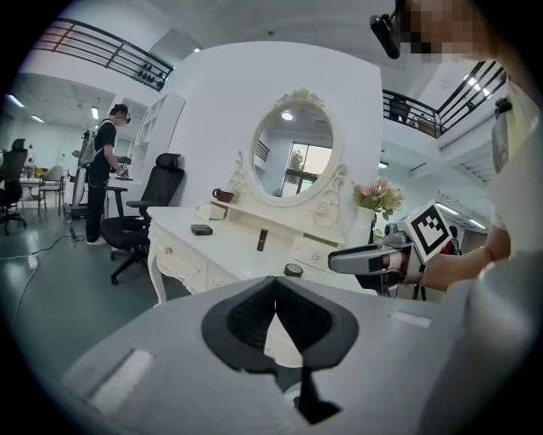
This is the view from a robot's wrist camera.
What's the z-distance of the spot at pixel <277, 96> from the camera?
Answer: approximately 67 centimeters
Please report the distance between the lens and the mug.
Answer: approximately 67 centimeters
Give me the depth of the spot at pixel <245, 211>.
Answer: approximately 62 centimeters
